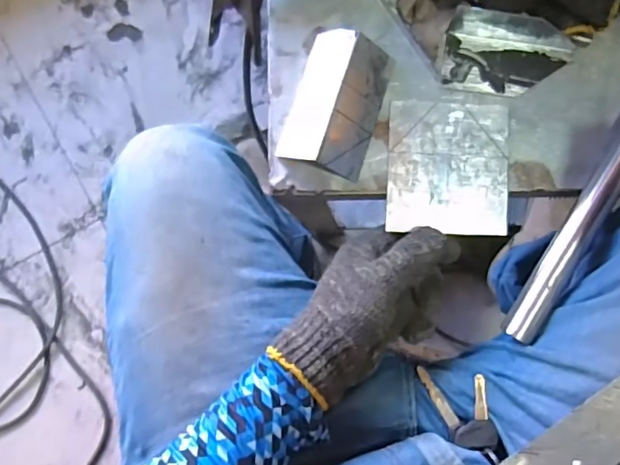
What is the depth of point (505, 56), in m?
0.419
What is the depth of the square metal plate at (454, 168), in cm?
42.2
